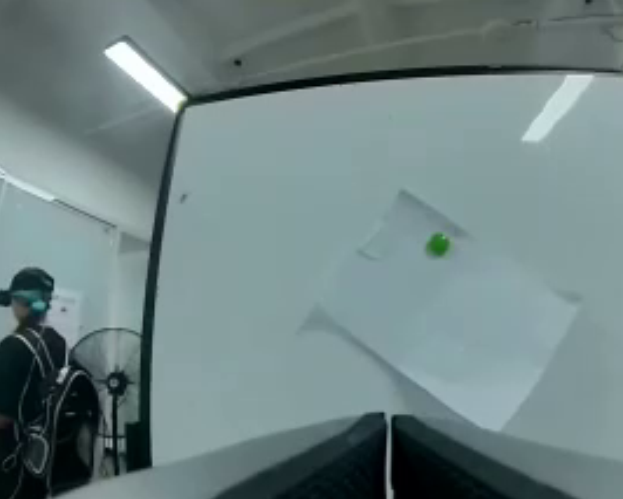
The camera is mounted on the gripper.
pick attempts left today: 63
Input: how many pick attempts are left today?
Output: 63 pick attempts
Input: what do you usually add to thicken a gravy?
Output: flour or cornstarch
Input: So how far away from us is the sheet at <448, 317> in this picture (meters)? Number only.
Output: 0.45
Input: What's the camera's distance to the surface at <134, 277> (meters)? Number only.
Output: 3.78
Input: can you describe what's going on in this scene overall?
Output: a dark-framed whiteboard fills most of the view, with a pale sheet held up by a round green magnet or pin. off to the left, someone in a dark cap and dark clothes stands near a black fan. the dark tips of a gripper poke in at the bottom.
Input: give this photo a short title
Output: pinned up on the whiteboard
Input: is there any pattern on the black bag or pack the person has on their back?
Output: no clear pattern shows on it, it just looks dark with some pale cords or straps around it.
